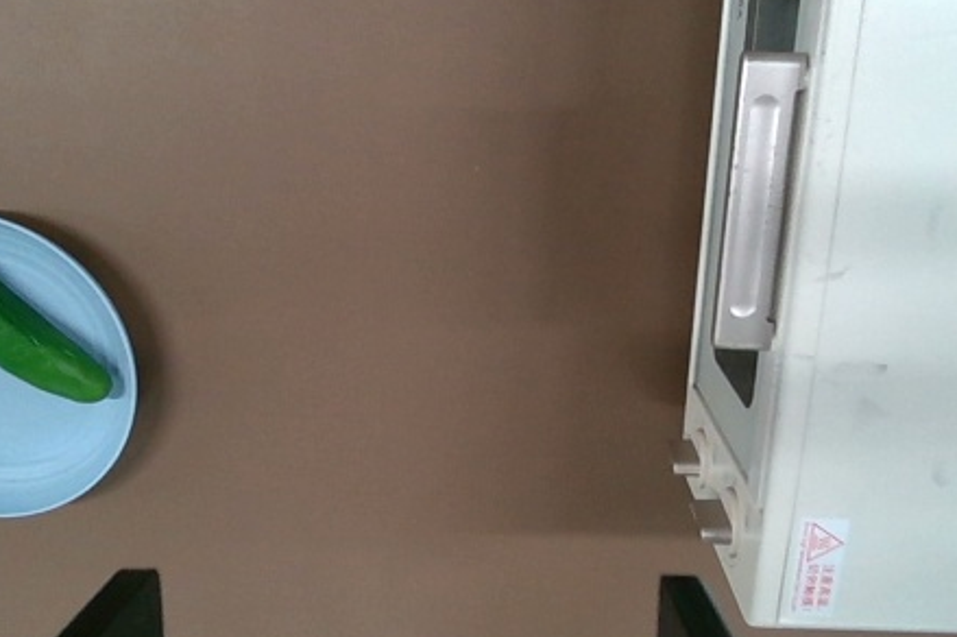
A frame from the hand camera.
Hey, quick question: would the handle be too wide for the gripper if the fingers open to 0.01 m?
Yes.
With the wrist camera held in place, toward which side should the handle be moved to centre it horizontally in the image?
Left.
